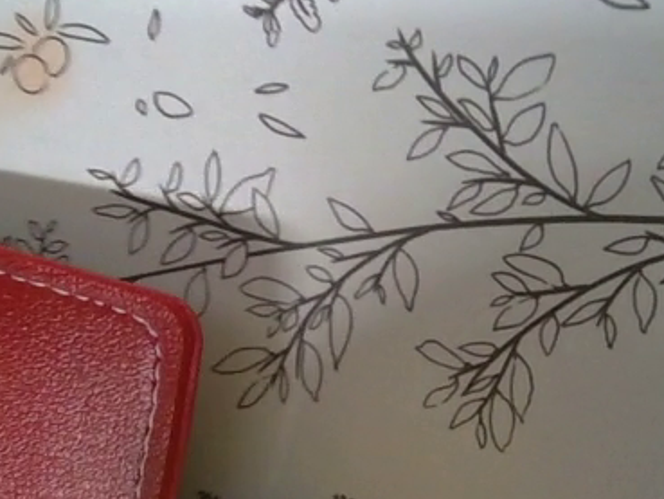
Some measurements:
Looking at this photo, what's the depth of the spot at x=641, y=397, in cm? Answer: roughly 7.9 cm
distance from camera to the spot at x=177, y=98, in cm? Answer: roughly 8.6 cm
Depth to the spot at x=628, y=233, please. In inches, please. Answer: roughly 3.1 in
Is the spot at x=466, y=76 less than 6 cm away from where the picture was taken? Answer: no
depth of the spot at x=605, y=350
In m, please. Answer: roughly 0.080 m
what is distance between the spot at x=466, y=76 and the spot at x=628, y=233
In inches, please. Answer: roughly 0.9 in
